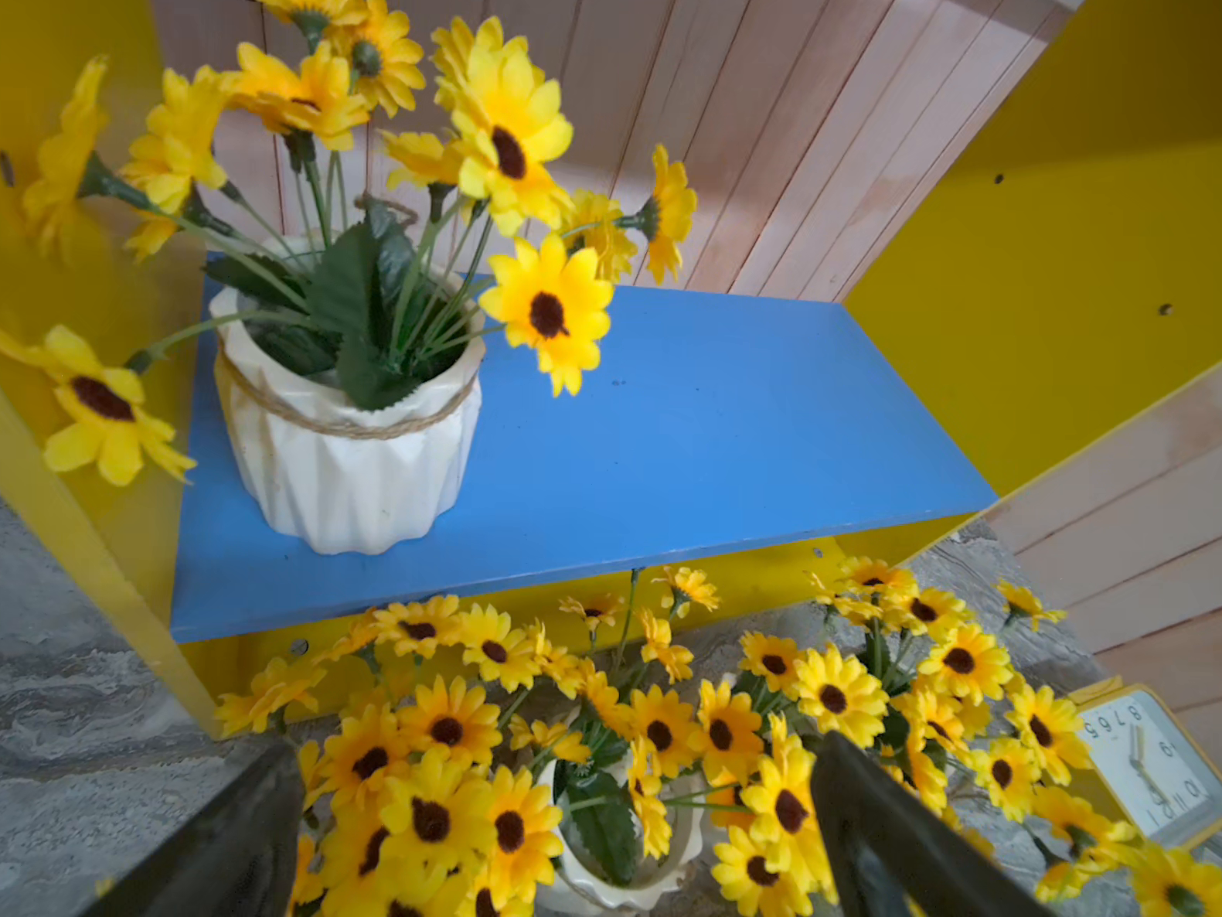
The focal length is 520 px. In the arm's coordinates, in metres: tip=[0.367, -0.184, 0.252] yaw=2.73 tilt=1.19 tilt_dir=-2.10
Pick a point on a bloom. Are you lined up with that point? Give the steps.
Bloom: at (551, 300)
Going straight down, the gripper lands at: (480, 827)
Gap right in the picture ≈ -0.009 m (measured in the arm's xy plane; from this camera angle, the point appears right of the landing spot)
Gap up in the picture ≈ 0.099 m
Picture right, in the arm's axes = (cos(yaw), sin(yaw)) = (cos(2.73), sin(2.73)) = (-0.916, 0.400)
Picture up, in the arm's axes = (-sin(yaw), cos(yaw)) = (-0.400, -0.916)
Move = gap right × picture right + gap up × picture up = -0.009 × (-0.916, 0.400) + 0.099 × (-0.400, -0.916) = (-0.031, -0.094) m
New position = tip + move = (0.367, -0.184) + (-0.031, -0.094) = (0.336, -0.278) m
Length of the move = √((-0.031)² + (-0.094)²) = 0.099 m
Lined up (within 0.02 m)? 0.099 ≥ 0.02, so no
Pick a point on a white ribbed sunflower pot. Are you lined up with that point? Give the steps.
White ribbed sunflower pot: at (659, 876)
Going straight down, the gripper lands at: (480, 827)
Gap right in the picture ≈ 0.095 m
Gap up in the picture ≈ -0.004 m
Picture right, in the arm's axes = (cos(yaw), sin(yaw)) = (cos(2.73), sin(2.73)) = (-0.916, 0.400)
Picture up, in the arm's axes = (-sin(yaw), cos(yaw)) = (-0.400, -0.916)
Move = gap right × picture right + gap up × picture up = 0.095 × (-0.916, 0.400) + (-0.004) × (-0.400, -0.916) = (-0.085, 0.042) m
New position = tip + move = (0.367, -0.184) + (-0.085, 0.042) = (0.282, -0.142) m
Length of the move = √((-0.085)² + 0.042²) = 0.095 m
Lined up (within 0.02 m)? 0.095 ≥ 0.02, so no
